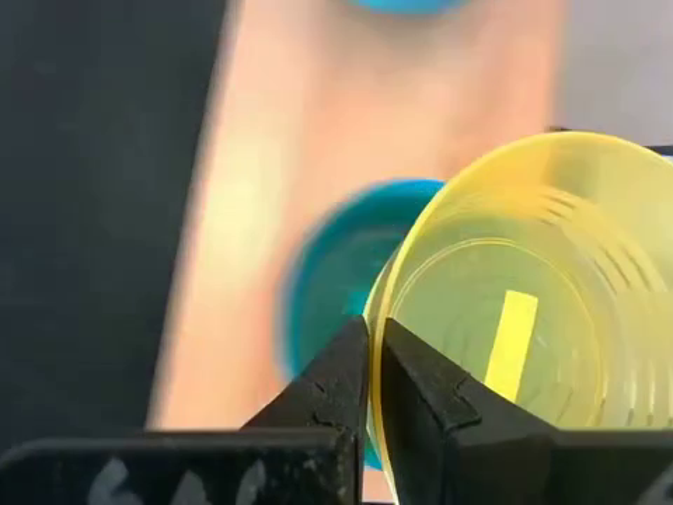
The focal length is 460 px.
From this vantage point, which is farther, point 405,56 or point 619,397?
point 405,56

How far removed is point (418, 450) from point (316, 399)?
18 mm

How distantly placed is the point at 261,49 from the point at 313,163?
66 millimetres

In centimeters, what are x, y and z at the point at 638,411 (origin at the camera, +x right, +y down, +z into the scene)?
(9.3, 4.9, 13.9)

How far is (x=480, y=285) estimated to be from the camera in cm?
14.1

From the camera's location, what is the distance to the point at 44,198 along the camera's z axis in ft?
0.806

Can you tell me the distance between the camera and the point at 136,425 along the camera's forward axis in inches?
9.79

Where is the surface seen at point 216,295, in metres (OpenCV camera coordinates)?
(-0.058, 0.021, 0.220)

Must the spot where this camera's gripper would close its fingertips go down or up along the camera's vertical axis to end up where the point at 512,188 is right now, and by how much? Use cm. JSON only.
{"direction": "up", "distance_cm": 3.8}

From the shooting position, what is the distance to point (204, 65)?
272 millimetres

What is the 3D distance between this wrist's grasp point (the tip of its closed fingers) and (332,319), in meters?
0.125

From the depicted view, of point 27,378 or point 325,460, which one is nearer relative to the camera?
point 325,460

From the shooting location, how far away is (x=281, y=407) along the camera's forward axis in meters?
0.064

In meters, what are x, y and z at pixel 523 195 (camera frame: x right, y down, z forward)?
(0.053, -0.016, 0.128)

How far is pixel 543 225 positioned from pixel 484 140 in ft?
0.459

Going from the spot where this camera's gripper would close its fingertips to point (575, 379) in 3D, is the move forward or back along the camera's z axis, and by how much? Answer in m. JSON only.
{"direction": "forward", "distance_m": 0.034}

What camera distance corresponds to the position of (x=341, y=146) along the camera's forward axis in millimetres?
242

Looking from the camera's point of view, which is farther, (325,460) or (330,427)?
(330,427)

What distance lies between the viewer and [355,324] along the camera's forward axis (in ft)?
0.331

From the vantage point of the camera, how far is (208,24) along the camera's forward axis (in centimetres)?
27.5

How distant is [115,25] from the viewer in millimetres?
261

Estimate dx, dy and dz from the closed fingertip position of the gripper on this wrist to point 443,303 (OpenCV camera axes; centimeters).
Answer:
(2.4, -0.5, 2.8)

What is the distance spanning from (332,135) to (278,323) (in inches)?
4.03

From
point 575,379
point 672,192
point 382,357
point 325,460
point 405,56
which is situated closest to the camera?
point 325,460

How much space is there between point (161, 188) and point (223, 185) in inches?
2.22

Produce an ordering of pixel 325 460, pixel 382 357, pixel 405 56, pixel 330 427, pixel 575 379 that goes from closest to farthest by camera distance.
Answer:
pixel 325 460
pixel 330 427
pixel 382 357
pixel 575 379
pixel 405 56

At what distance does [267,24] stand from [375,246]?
130 mm
